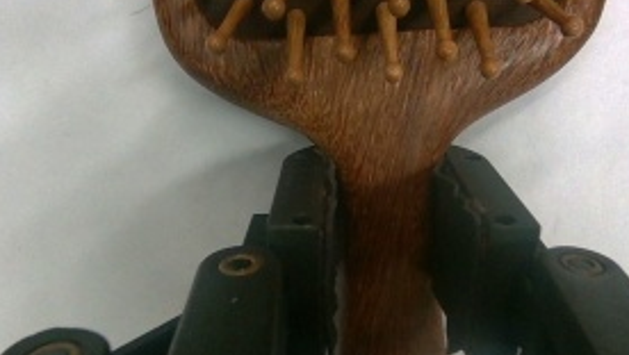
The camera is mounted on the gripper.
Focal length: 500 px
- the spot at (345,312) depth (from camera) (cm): 8.9
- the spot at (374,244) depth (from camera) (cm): 8.5
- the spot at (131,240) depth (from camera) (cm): 11.3
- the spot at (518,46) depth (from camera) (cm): 7.7
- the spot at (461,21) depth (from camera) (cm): 7.4
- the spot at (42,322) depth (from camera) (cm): 11.7
